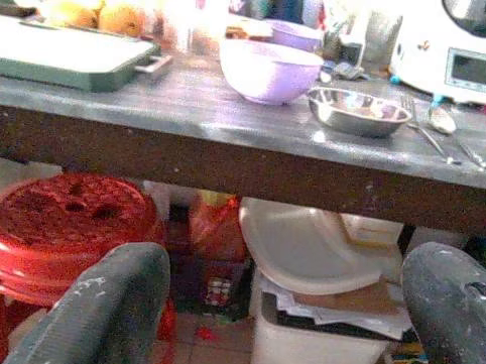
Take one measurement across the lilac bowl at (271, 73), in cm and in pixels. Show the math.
Physical size ≈ 11.8 cm
Endpoints: (222, 66), (314, 80)
Size in pixels = √((314 - 222)² + (80 - 66)²) = 93 px
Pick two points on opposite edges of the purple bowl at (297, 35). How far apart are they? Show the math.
Physical size ≈ 9.7 cm
Endpoints: (272, 30), (319, 41)
Size in pixels = √((319 - 272)² + (41 - 30)²) = 48 px
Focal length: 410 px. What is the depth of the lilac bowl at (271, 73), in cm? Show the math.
Depth = focal length · physical size / size in pixels = 410 · 11.8 / 93 = 52.0 cm
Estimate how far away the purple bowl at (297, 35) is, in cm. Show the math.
Depth = focal length · physical size / size in pixels = 410 · 9.7 / 48 = 82.9 cm
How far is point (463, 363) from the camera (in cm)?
7.2
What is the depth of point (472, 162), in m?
0.49
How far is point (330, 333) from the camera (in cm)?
91.4
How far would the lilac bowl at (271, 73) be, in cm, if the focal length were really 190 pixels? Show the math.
Depth = focal length · physical size / size in pixels = 190 · 11.8 / 93 = 24.1 cm
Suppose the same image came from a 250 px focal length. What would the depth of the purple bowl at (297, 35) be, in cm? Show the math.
Depth = focal length · physical size / size in pixels = 250 · 9.7 / 48 = 50.5 cm
